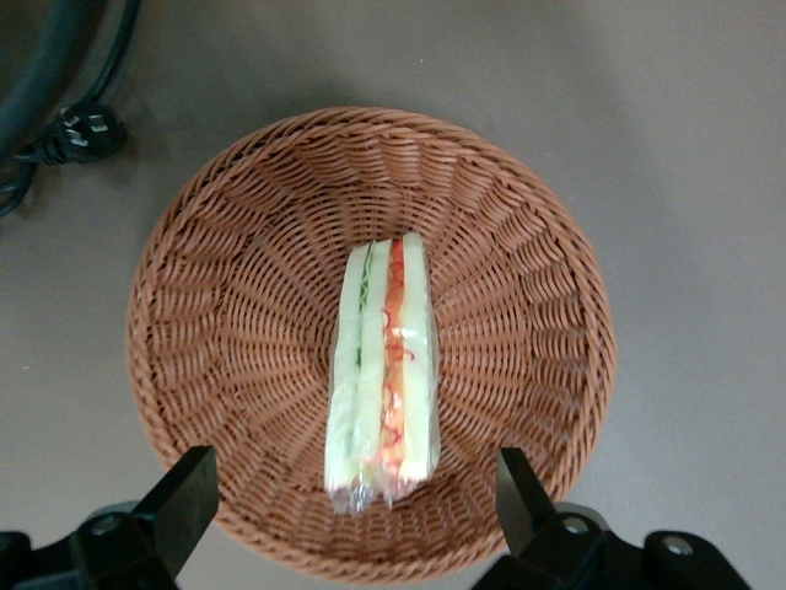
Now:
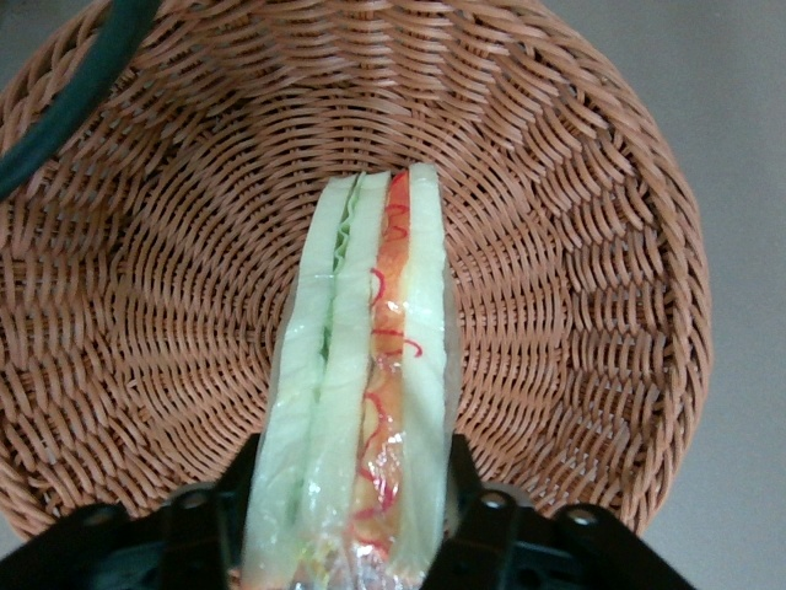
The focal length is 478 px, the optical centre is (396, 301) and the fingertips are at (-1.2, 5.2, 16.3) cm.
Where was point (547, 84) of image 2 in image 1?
[483, 177]
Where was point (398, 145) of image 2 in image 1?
[395, 219]
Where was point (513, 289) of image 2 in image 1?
[485, 306]
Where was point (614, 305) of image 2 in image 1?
[553, 311]
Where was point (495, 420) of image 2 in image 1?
[484, 398]
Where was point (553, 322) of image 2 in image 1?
[517, 326]
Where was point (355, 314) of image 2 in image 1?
[375, 338]
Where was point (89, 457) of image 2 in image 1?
[216, 444]
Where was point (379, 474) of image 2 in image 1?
[391, 424]
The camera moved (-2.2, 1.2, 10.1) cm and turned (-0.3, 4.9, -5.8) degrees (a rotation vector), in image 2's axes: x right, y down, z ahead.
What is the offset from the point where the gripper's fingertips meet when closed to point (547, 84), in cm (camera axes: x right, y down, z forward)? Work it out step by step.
Same point in image 1: (483, 177)
Lens distortion: small
Without the rotation = (483, 177) rotated by (0.3, -4.9, 5.8) degrees = (453, 183)
Disparity in y = 183 − 84 = 99 px
Pixels from centre = 183 − 301 = -118 px
Depth = (focal length × move down − pixels from centre × move ahead) ÷ disparity = (478 × 1.2 − (-118) × 10.1) ÷ 99 = (573.6 − (-1191.8)) ÷ 99 = 1765.4 ÷ 99 = 17.8 cm
Right of the camera = (x − centre x) × depth ÷ focal length = (547 − 396) × 17.8 ÷ 478 = 5.6 cm
Down from the camera = (y − centre y) × depth ÷ focal length = (84 − 301) × 17.8 ÷ 478 = -8.1 cm
From the fingertips = (right, down, depth) − fingertips = (5.6, -8.1, 17.8) − (-1.2, 5.2, 16.3) = (6.8, -13.3, 1.5) cm
Between the fingers? no
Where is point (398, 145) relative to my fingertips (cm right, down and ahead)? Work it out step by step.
Same point in image 1: (395, 219)
Lens distortion: small
Without the rotation = (395, 219) rotated by (0.3, -4.9, 5.8) degrees = (363, 214)
Disparity in y = 214 − 145 = 69 px
Pixels from centre = 214 − 301 = -87 px
Depth = (focal length × move down − pixels from centre × move ahead) ÷ disparity = (478 × 1.2 − (-87) × 10.1) ÷ 69 = (573.6 − (-878.7)) ÷ 69 = 1452.3 ÷ 69 = 21.0 cm
Right of the camera = (x − centre x) × depth ÷ focal length = (398 − 396) × 21.0 ÷ 478 = 0.1 cm
Down from the camera = (y − centre y) × depth ÷ focal length = (145 − 301) × 21.0 ÷ 478 = -6.9 cm
From the fingertips = (right, down, depth) − fingertips = (0.1, -6.9, 21.0) − (-1.2, 5.2, 16.3) = (1.3, -12.1, 4.7) cm
Between the fingers? no
